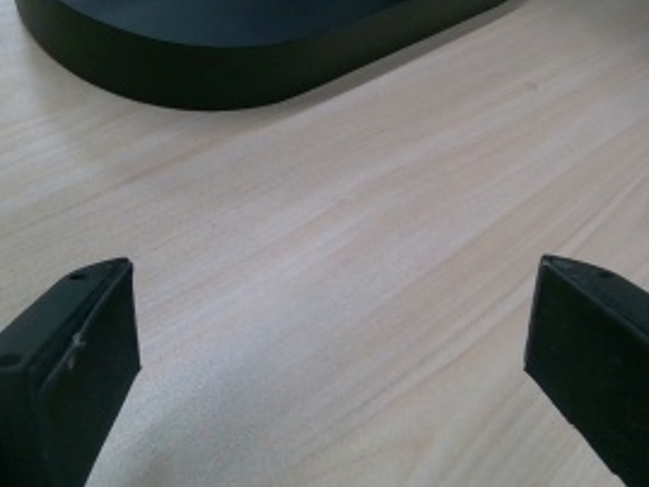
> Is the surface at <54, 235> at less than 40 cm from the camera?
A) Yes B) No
A)
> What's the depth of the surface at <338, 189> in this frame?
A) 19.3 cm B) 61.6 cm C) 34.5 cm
A)
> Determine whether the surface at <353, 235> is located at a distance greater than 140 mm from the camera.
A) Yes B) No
A)
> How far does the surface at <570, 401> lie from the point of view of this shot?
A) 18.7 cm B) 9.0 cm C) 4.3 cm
B)
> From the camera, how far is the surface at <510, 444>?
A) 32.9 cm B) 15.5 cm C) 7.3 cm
B)
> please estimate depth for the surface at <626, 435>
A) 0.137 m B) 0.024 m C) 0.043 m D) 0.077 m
D)
